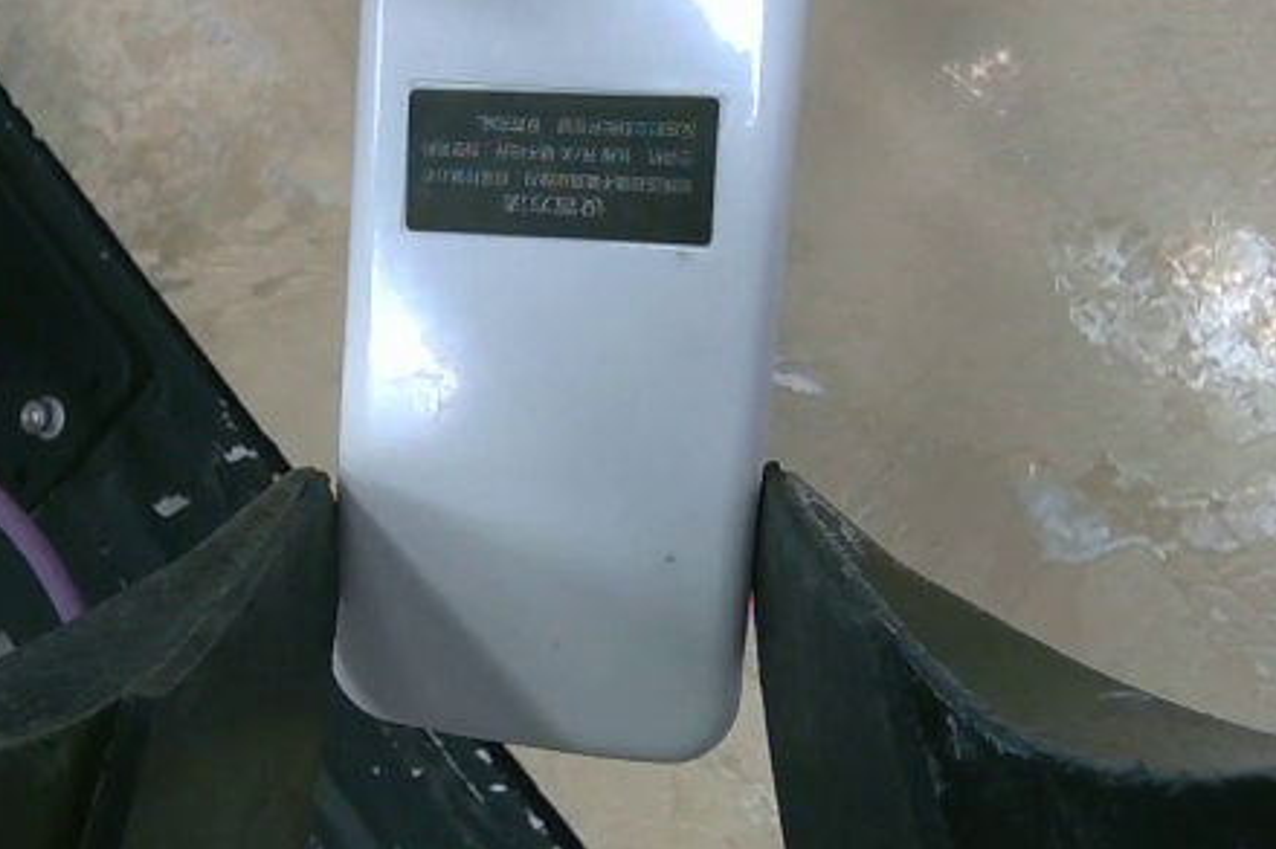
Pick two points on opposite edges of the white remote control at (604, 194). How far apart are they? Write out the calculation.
Physical span ≈ 5.2 cm
Edges: (354, 174), (787, 210)
Span in pixels = √((787 − 354)² + (210 − 174)²) = 434 px
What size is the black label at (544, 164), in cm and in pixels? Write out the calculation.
Physical span ≈ 3.6 cm
Edges: (410, 159), (714, 172)
Span in pixels = √((714 − 410)² + (172 − 159)²) = 304 px
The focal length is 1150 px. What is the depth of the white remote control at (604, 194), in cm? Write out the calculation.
Depth = focal length × physical span / span in pixels = 1150 × 5.2 / 434 = 13.8 cm
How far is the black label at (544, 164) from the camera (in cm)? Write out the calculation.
Depth = focal length × physical span / span in pixels = 1150 × 3.6 / 304 = 13.6 cm
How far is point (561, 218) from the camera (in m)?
0.133
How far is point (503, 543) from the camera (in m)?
0.139
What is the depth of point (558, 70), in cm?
13.2
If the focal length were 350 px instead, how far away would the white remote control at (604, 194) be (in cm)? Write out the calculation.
Depth = focal length × physical span / span in pixels = 350 × 5.2 / 434 = 4.2 cm
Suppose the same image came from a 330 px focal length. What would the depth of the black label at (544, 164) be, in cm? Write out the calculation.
Depth = focal length × physical span / span in pixels = 330 × 3.6 / 304 = 3.9 cm
